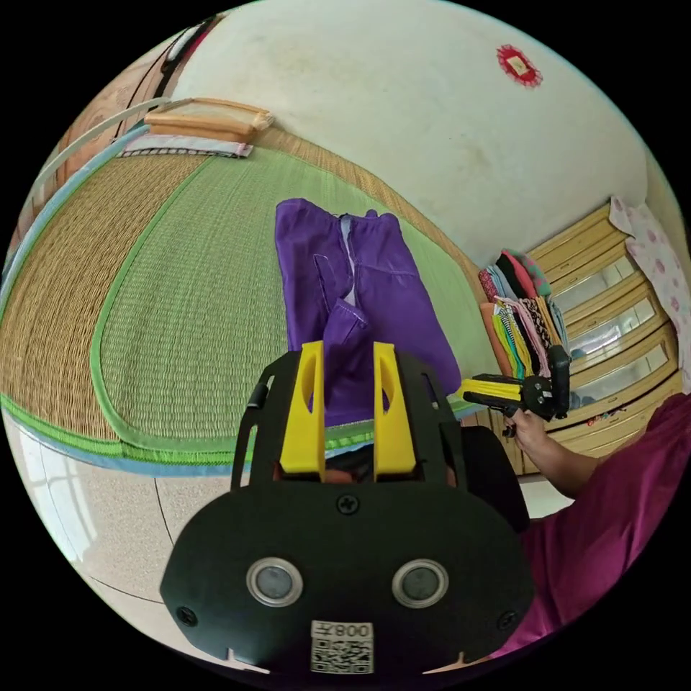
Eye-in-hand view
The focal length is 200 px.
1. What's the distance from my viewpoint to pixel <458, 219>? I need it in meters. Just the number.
1.326
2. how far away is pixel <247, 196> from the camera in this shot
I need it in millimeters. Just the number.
387
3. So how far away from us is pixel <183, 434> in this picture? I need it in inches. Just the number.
7.3
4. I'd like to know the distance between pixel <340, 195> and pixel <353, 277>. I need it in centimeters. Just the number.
46.4
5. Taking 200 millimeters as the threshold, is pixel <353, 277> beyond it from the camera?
yes
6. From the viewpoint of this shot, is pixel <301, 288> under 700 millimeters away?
yes
